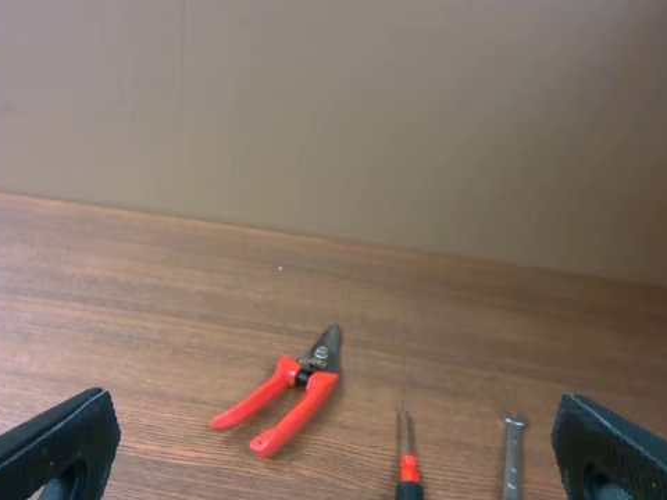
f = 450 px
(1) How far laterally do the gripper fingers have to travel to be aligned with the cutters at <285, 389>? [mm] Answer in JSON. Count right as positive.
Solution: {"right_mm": -41}
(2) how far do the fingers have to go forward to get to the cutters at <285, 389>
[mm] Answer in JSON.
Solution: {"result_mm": 211}
